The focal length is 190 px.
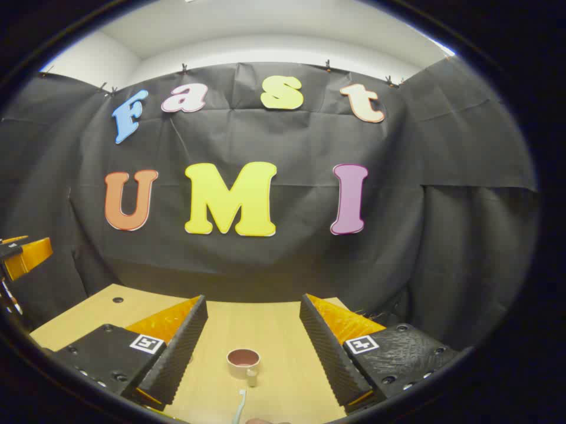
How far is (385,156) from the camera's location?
32.61 inches

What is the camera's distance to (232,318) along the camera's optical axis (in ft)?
2.05

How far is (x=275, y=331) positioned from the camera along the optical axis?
1.853ft

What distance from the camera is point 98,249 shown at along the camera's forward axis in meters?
0.62

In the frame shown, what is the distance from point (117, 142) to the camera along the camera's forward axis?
2.184 feet

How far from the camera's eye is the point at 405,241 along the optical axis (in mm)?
796

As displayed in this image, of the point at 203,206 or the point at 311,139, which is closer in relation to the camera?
the point at 203,206

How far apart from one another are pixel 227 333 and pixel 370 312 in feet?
2.44

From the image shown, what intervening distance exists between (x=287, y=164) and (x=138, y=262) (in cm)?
85.5

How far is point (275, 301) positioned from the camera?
813 mm

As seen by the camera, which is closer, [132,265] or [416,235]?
[132,265]

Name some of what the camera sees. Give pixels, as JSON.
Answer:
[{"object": "cup", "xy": [243, 363]}, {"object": "toothbrush", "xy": [240, 407]}]

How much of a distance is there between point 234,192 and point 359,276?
0.73 m

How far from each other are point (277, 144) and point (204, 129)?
1.140ft

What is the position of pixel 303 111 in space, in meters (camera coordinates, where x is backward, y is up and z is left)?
(-0.829, 0.573, -0.120)

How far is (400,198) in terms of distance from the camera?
0.82m

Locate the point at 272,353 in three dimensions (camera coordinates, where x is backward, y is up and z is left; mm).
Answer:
(-441, -502, 11)
